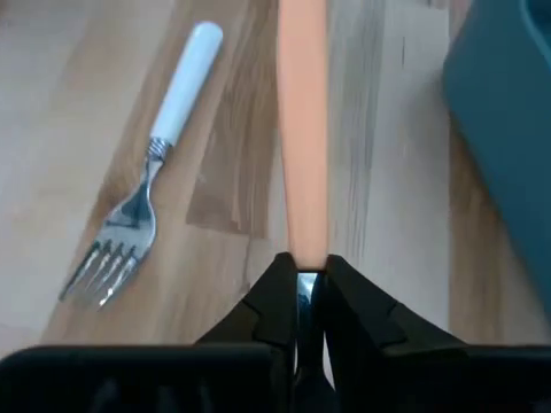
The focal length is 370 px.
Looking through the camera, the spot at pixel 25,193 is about 172 mm away.
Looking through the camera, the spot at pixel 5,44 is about 200 mm away.
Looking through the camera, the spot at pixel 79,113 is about 190 mm away.
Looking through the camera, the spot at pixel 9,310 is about 153 mm away.
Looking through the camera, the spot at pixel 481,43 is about 168 mm away.
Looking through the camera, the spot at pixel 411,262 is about 181 mm away.
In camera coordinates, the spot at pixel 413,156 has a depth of 203 mm.
